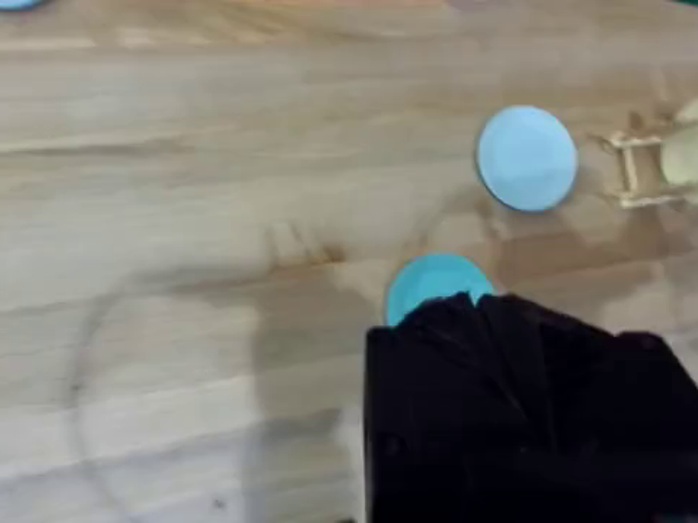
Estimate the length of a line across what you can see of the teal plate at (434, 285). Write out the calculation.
Physical span ≈ 10.4 cm
Edges: (385, 297), (480, 268)
Span in the image = √((480 − 385)² + (297 − 268)²) = 99 px
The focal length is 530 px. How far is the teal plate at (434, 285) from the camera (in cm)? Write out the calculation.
Depth = focal length × physical span / span in the image = 530 × 10.4 / 99 = 55.7 cm
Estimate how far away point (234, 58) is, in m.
0.514
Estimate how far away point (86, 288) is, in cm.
46.3
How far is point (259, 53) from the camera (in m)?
0.519
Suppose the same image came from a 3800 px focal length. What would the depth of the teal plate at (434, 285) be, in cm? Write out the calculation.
Depth = focal length × physical span / span in the image = 3800 × 10.4 / 99 = 399.2 cm
